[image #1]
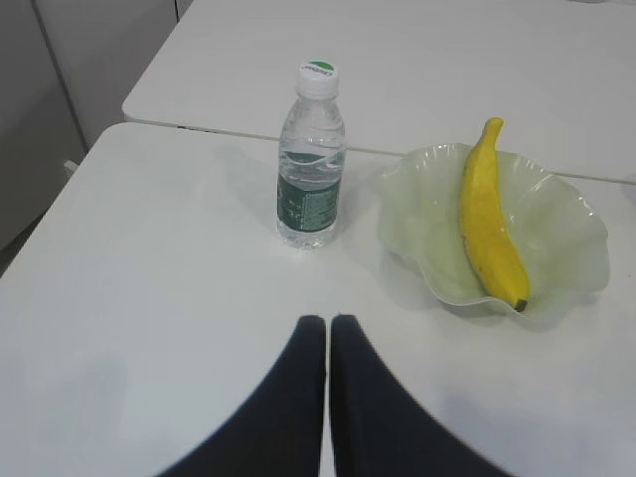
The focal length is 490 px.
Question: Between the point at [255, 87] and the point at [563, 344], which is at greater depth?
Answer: Probably the point at [255, 87].

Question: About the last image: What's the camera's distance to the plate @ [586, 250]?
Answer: Around 441 mm.

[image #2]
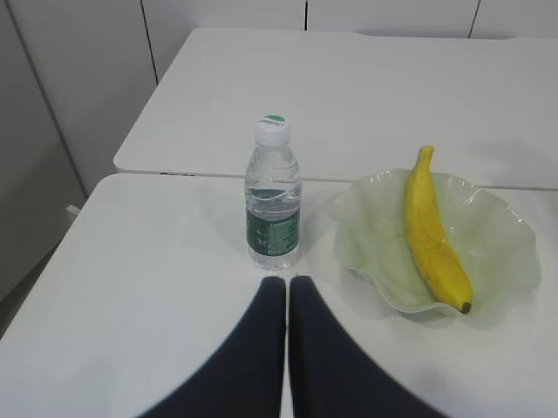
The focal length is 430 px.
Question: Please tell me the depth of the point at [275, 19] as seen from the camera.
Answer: The depth is 1049 mm.

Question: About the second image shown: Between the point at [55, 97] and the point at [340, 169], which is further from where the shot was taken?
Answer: The point at [55, 97] is the farther one.

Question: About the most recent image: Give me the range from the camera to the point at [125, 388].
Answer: It's about 377 mm away.

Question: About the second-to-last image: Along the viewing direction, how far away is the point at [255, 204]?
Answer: Somewhere near 510 mm.

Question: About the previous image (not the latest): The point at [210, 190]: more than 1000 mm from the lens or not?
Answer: Nope

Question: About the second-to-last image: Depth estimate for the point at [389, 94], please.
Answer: Roughly 692 mm from the viewpoint.

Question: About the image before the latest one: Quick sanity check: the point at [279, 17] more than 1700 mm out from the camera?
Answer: Nope

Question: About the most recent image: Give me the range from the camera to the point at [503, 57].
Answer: It's roughly 953 mm from the lens.

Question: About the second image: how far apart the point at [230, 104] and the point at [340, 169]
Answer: Around 268 mm.

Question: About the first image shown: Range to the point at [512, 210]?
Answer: 513 mm from the camera.

